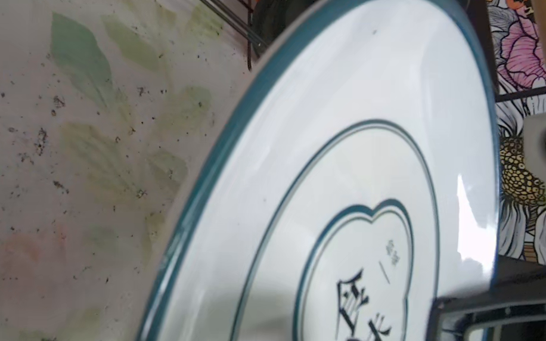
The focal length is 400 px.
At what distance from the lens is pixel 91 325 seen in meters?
0.19

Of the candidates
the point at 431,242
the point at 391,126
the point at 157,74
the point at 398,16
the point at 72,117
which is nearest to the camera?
the point at 398,16

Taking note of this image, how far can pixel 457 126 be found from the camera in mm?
156

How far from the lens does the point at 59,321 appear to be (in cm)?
17.9

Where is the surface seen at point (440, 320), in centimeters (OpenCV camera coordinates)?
(6.2, 5.3, 17.4)

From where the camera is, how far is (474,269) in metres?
0.19

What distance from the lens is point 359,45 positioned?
0.09 meters

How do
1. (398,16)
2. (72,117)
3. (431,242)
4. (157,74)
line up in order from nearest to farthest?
(398,16)
(431,242)
(72,117)
(157,74)

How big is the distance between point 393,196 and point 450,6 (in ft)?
0.18

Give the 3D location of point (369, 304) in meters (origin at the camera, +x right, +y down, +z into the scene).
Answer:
(0.029, 0.039, 0.138)

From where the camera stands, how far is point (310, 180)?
91 millimetres

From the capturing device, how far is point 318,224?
0.10 m

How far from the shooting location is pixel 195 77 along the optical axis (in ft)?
0.90

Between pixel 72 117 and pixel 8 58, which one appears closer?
pixel 8 58

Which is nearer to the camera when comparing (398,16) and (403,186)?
(398,16)

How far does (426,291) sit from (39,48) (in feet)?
0.65

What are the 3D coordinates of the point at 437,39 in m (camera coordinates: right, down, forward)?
(0.047, -0.037, 0.126)

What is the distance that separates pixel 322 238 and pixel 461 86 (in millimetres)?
81

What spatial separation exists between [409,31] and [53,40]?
0.551 ft

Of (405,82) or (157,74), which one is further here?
(157,74)

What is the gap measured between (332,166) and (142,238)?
15.7 centimetres

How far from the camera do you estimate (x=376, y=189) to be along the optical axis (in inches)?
5.05

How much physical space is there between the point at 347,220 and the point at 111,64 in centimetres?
16.6
